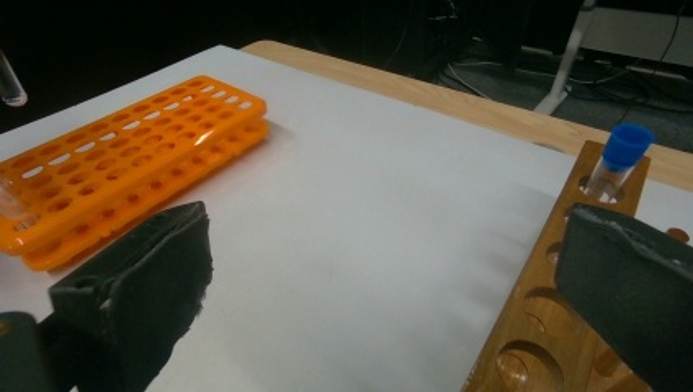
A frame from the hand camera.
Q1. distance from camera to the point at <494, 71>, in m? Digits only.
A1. 1.840

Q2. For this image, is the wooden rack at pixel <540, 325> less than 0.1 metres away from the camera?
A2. No.

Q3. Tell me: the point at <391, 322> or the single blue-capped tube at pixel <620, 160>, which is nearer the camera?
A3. single blue-capped tube at pixel <620, 160>

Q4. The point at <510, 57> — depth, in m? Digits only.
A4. 1.548

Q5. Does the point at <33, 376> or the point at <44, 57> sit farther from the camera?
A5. point at <44, 57>

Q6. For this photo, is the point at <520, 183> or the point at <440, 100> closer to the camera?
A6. point at <520, 183>

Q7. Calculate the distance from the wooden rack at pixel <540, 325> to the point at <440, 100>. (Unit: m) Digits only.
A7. 0.386

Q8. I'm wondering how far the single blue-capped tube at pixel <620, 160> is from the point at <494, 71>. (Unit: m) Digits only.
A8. 1.902

